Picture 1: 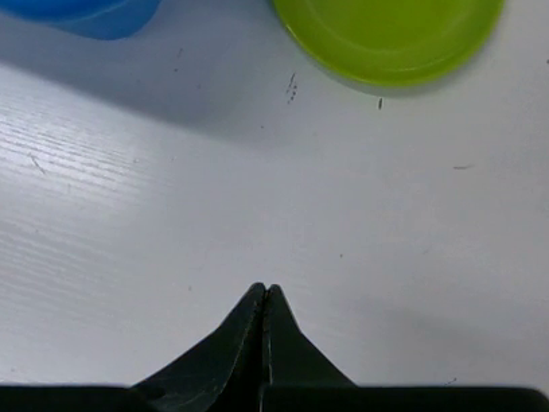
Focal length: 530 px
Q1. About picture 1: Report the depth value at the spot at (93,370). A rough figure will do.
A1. 32 cm

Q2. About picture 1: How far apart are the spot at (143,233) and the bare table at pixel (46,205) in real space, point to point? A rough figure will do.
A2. 6 cm

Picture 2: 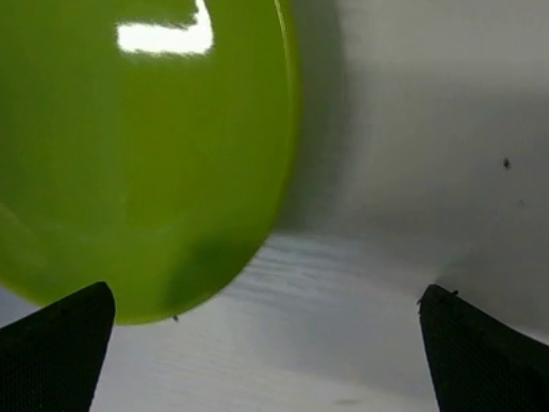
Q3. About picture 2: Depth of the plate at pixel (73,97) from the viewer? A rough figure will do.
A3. 16 cm

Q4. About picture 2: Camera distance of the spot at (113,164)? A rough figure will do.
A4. 16 cm

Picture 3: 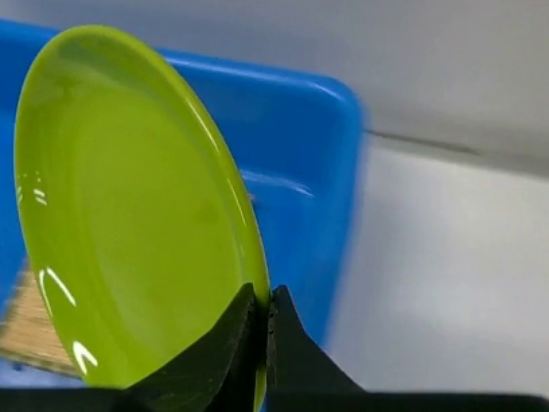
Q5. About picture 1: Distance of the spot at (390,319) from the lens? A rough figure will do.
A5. 33 cm

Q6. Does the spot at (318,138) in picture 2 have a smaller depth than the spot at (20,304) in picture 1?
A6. yes

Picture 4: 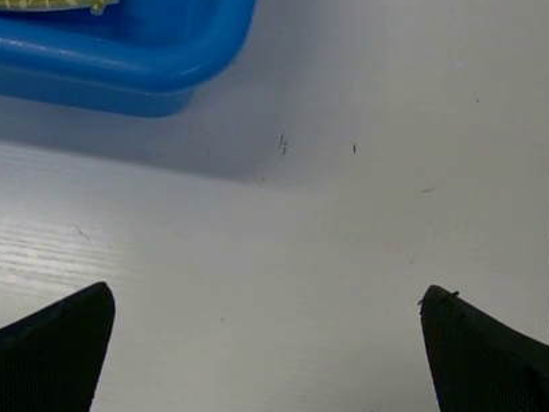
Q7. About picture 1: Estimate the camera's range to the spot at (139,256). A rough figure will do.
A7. 32 cm

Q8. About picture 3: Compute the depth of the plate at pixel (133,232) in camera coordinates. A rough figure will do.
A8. 20 cm

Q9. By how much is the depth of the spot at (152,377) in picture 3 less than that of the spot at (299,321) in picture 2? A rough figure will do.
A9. 8 cm

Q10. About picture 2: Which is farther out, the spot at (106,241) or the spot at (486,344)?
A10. the spot at (106,241)

